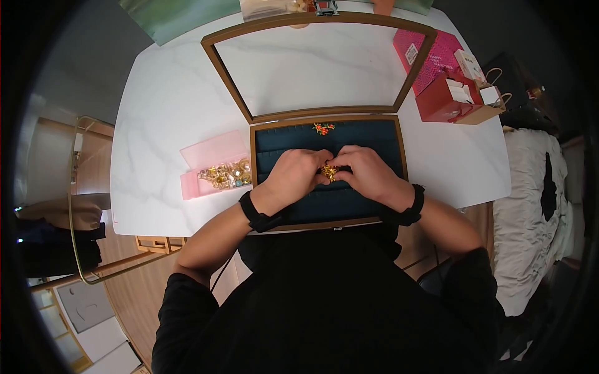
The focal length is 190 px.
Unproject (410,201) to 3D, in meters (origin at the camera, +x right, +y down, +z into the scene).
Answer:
(0.182, 0.015, 0.298)

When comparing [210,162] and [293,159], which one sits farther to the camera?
[210,162]

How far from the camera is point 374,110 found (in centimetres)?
39.0

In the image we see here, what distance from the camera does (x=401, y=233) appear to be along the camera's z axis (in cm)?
110.4

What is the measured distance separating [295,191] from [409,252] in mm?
1098

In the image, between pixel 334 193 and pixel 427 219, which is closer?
pixel 427 219

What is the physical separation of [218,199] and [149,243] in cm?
122.1

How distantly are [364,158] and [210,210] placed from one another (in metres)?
0.382

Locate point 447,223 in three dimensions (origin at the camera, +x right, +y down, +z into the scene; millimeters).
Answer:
(255, 55, 272)

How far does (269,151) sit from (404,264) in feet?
3.803

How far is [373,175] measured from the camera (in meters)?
0.312

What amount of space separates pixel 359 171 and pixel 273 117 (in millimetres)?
227

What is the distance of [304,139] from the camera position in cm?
41.9

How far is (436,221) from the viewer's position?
284 millimetres

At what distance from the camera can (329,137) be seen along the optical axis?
1.354 feet

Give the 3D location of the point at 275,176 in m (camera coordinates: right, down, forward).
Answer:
(-0.054, -0.030, 0.336)

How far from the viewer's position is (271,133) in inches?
16.71

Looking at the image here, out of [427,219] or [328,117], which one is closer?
[427,219]

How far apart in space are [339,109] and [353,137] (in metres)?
0.072

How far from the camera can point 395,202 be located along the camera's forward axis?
0.305m

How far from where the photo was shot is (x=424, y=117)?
1.334ft
